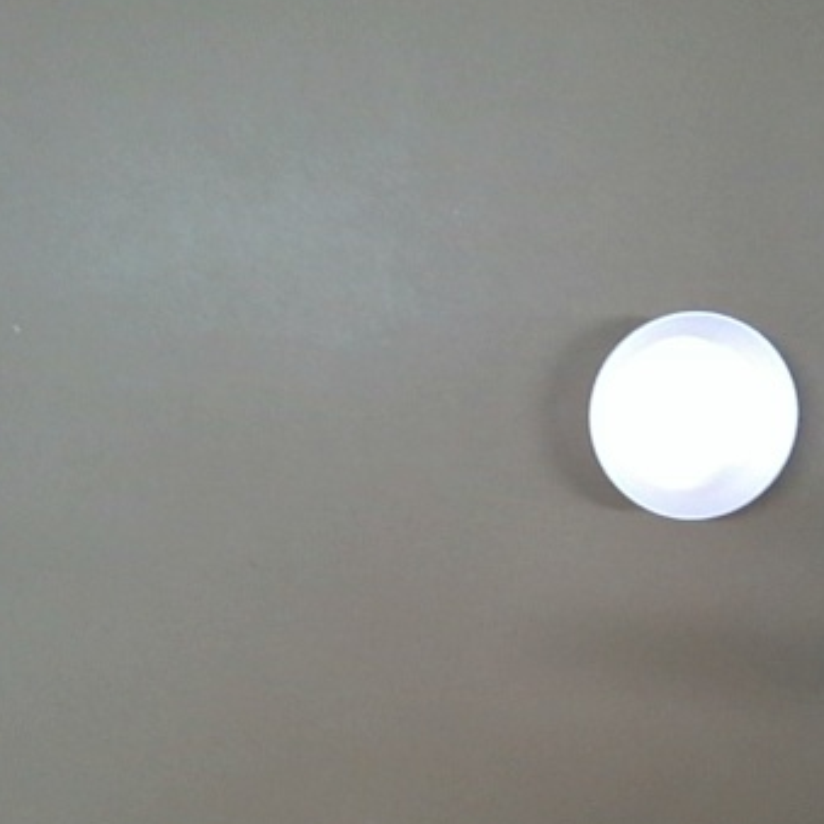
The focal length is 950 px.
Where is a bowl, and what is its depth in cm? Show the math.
Pixel: (693, 416)
Opposite edges: (589, 416), (798, 416)
Span in the image = 798 − 589 = 209 px
Actual span ≈ 12.4 cm
Distance from the camera = focal length × actual span / span in the image = 950 × 12.4 / 209 = 56.4 cm
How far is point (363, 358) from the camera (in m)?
0.589
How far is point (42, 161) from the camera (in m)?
0.573
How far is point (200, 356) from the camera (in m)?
0.593
